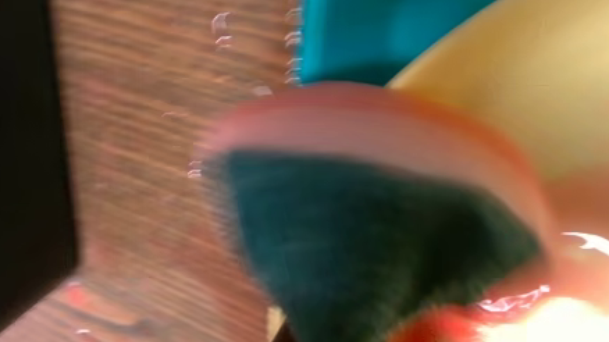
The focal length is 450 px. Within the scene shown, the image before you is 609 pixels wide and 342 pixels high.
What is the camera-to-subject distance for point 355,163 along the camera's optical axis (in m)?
0.090

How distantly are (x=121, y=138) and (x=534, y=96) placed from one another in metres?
0.119

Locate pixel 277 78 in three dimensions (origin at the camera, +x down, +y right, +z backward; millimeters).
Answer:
(-23, -7, -114)

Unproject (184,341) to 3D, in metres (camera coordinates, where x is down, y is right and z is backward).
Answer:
(0.061, -0.043, -0.163)

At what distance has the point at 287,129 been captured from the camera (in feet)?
0.322

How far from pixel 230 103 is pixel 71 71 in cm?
6.0

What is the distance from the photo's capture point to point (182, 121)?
0.132 meters

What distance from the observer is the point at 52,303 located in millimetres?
195

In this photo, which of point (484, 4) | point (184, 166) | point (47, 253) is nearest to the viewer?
point (484, 4)

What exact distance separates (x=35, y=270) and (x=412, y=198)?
0.434ft

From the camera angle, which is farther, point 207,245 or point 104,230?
point 104,230

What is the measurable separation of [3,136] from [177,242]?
0.058 meters

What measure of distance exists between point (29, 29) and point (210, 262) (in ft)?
0.284

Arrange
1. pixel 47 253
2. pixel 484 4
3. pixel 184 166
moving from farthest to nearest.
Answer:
pixel 47 253
pixel 184 166
pixel 484 4

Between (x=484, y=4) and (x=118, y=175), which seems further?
(x=118, y=175)

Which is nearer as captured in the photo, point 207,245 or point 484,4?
point 484,4

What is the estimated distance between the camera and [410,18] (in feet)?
0.291

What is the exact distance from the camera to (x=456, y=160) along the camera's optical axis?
0.284 ft

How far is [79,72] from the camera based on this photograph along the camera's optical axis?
0.476 ft

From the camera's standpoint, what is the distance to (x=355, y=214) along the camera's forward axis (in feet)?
0.293

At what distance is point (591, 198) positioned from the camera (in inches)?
3.28

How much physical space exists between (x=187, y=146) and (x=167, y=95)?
0.016 m

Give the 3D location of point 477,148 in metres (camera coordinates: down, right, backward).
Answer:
(-0.004, 0.034, -0.087)
